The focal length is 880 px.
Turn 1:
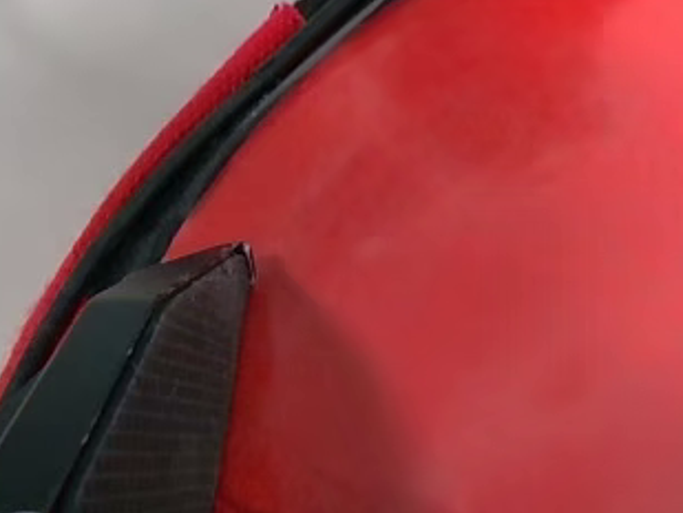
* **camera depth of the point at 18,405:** 7.0 cm.
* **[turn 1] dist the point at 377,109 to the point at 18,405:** 6.1 cm.
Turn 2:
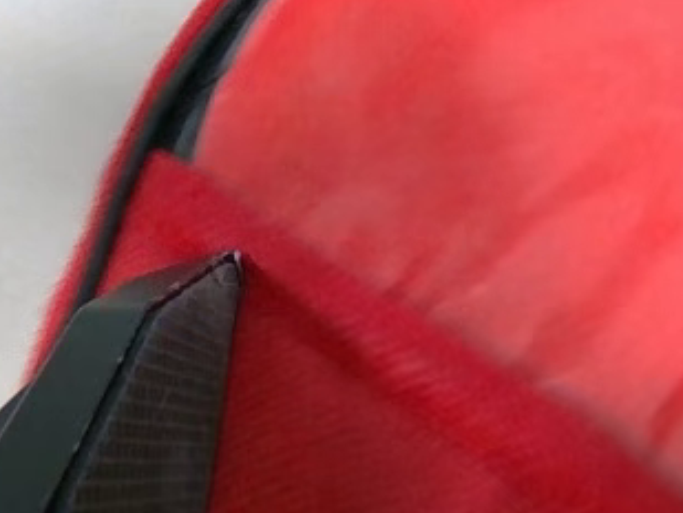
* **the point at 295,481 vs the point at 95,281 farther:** The point at 95,281.
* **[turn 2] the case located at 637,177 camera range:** 10.8 cm.
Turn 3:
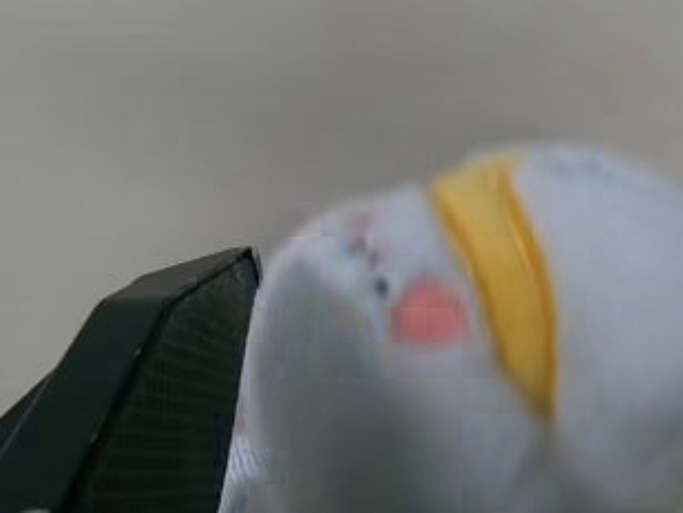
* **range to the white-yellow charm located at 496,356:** 11.1 cm.
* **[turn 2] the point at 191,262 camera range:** 9.0 cm.
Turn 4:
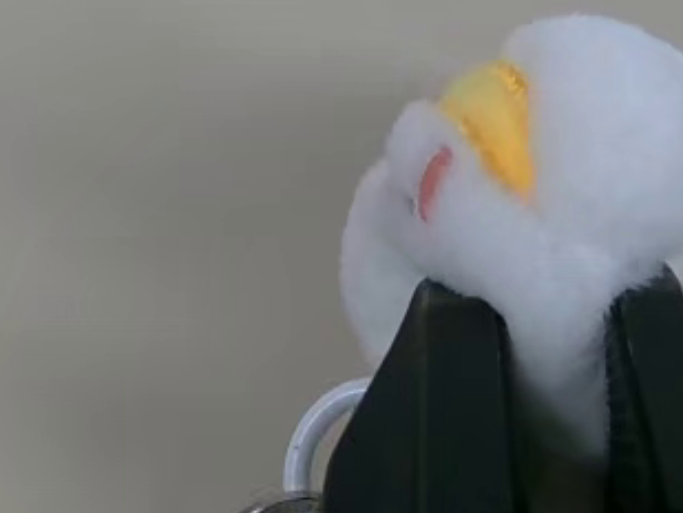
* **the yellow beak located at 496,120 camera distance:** 8.4 cm.
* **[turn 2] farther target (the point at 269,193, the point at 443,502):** The point at 269,193.
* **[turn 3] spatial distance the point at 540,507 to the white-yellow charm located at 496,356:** 2.1 cm.
